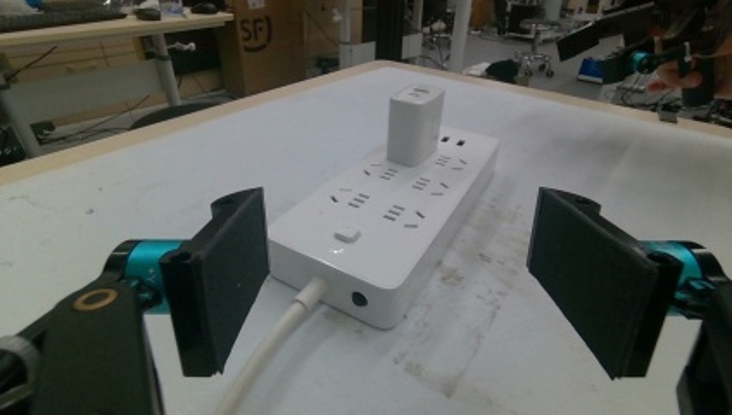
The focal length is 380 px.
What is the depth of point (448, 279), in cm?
22.6
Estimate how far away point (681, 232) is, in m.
0.273
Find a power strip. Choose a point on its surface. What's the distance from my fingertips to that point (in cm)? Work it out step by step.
Where the fingertips would meet: pixel (399, 214), depth: about 11.2 cm
Power strip: pixel (365, 236), depth: about 21.1 cm
Forward = object depth - fingertip depth = 21.1 - 11.2 = 9.9 cm
Right of the fingertips: about -1.0 cm
Down from the fingertips: about 1.4 cm
Straight-line distance = sqrt(forward^2 + right^2 + down^2) = sqrt(9.9^2 + (-1.0)^2 + 1.4^2) = 10.0 cm
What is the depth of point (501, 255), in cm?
24.6
